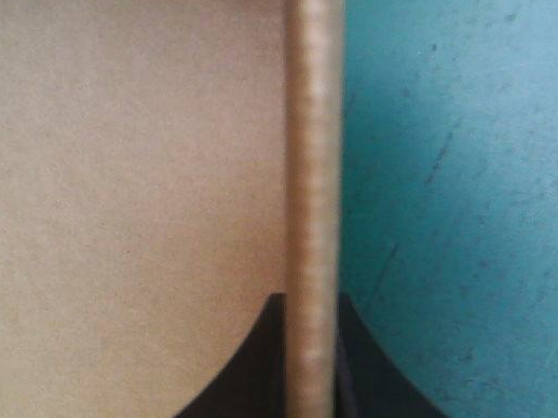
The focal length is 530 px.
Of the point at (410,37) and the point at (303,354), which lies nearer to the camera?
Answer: point at (303,354)
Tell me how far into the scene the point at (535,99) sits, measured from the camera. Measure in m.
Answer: 0.215
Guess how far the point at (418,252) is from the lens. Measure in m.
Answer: 0.234
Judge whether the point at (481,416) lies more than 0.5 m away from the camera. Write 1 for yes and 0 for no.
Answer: 0
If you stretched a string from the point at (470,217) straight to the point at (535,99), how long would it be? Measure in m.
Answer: 0.055
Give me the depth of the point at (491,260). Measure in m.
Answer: 0.223
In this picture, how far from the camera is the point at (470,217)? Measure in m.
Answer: 0.226
